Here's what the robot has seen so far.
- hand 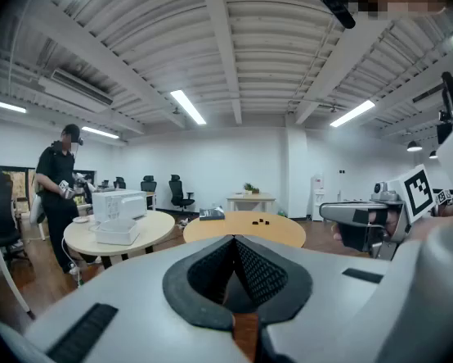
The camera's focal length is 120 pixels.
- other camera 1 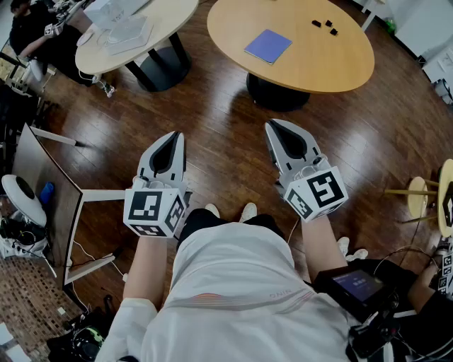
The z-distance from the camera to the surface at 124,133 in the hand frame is 4.09 m.
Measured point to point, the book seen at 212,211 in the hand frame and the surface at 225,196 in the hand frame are 2.23 m apart.
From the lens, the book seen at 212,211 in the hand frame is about 1.32 m away.
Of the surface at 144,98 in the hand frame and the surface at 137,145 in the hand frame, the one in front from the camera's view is the surface at 144,98 in the hand frame.
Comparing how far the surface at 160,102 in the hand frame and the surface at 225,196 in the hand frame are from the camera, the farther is the surface at 225,196 in the hand frame.
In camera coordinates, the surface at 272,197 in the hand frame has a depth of 2.53 m.
